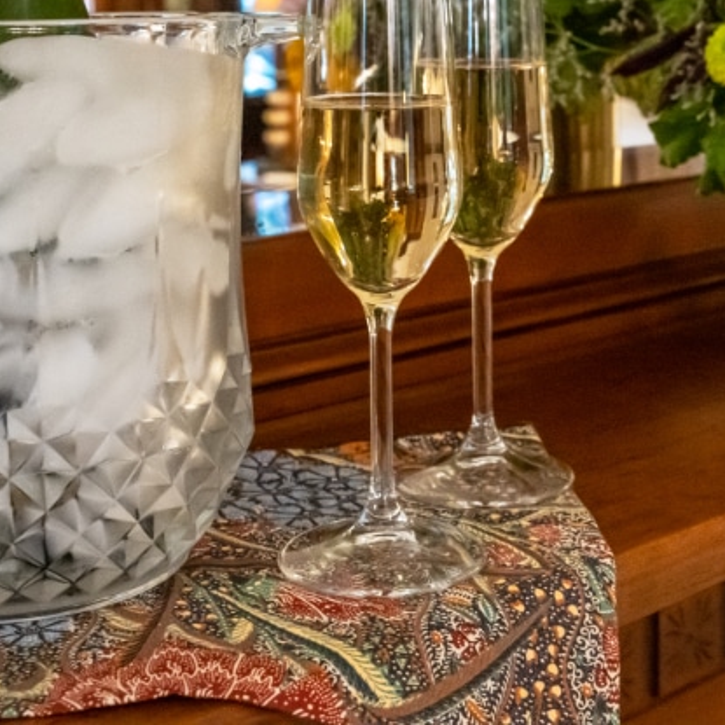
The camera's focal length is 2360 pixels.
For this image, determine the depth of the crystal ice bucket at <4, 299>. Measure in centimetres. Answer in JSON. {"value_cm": 77}
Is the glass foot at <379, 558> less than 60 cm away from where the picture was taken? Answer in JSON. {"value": false}
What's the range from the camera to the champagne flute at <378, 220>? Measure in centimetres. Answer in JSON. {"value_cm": 85}
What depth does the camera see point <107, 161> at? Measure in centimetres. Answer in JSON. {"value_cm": 78}
